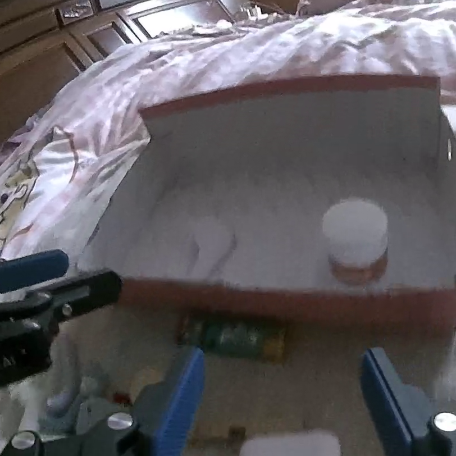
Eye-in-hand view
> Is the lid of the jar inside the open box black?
No, the lid is white.
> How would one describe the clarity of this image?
The image is somewhat blurry and grainy, with soft detail.
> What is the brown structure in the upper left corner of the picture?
Paneled wooden furniture.
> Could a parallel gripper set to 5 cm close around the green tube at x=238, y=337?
yep
